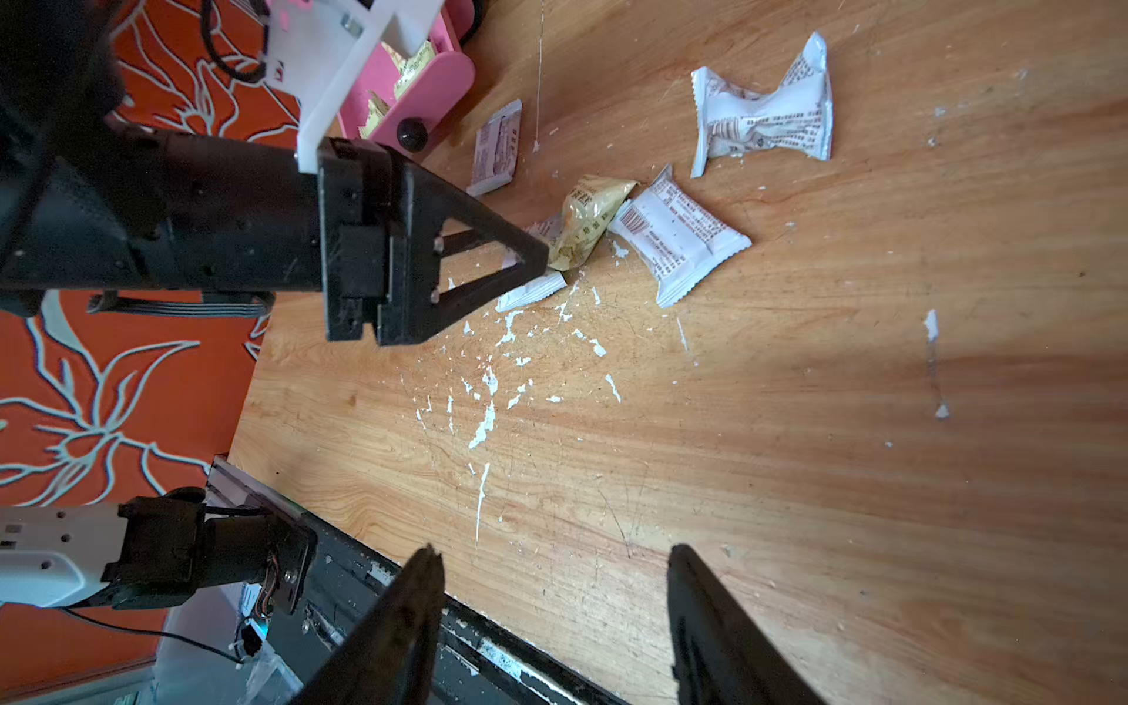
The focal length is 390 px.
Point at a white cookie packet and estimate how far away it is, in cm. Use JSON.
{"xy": [675, 233], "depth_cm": 22.5}
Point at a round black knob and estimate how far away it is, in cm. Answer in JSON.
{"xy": [413, 130], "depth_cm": 40.8}
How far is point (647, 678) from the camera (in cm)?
19.5
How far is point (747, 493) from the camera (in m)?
0.19
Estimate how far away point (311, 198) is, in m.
0.17
